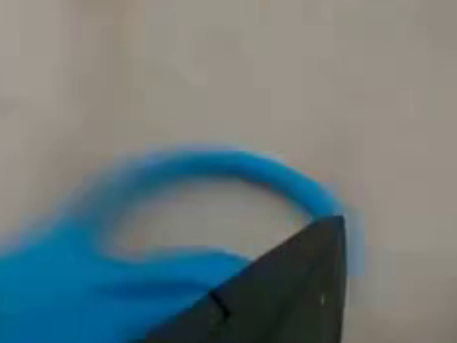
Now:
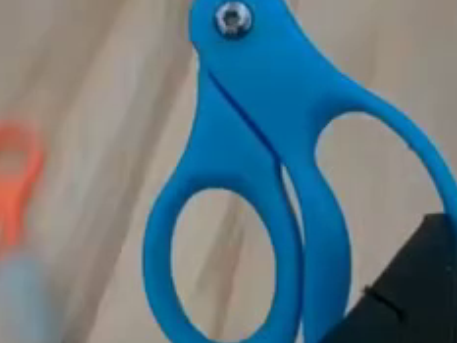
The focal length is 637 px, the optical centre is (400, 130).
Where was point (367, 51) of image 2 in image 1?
out of view
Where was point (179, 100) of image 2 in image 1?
out of view
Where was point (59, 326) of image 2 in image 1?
out of view
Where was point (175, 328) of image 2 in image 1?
moved
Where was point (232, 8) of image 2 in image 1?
moved
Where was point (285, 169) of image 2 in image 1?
moved
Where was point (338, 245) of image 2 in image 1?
on the gripper
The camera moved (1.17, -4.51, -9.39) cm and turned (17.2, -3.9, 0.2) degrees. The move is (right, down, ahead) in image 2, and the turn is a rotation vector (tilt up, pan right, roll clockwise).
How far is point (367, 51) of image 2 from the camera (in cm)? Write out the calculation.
Same point in image 1: out of view, so can't triangulate
Estimated depth ~ 34.8 cm
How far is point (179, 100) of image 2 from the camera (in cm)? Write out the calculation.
Same point in image 1: out of view, so can't triangulate
Estimated depth ~ 31.0 cm
